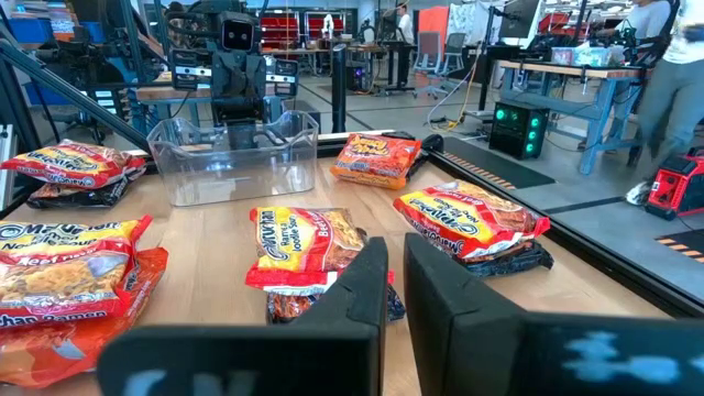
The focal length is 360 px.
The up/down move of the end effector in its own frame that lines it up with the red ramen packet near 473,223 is 93 mm down.
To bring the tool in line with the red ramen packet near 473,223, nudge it right.
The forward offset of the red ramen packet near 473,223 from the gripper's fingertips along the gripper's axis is 225 mm.
